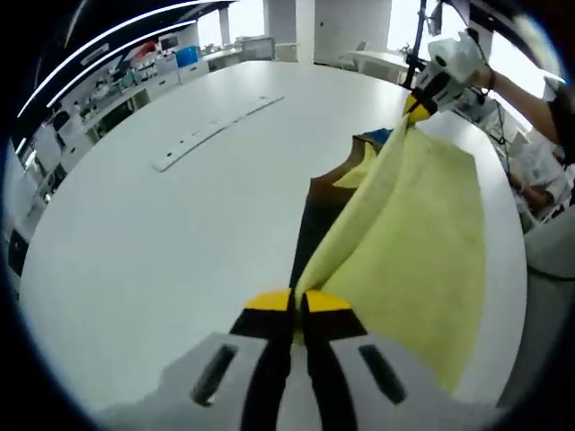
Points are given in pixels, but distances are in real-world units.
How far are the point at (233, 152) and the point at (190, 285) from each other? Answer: 17.7 cm.
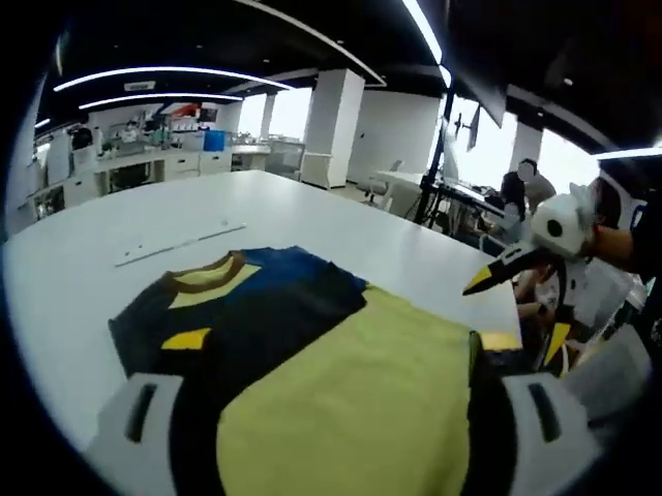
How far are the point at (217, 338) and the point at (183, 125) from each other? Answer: 647.7 cm.
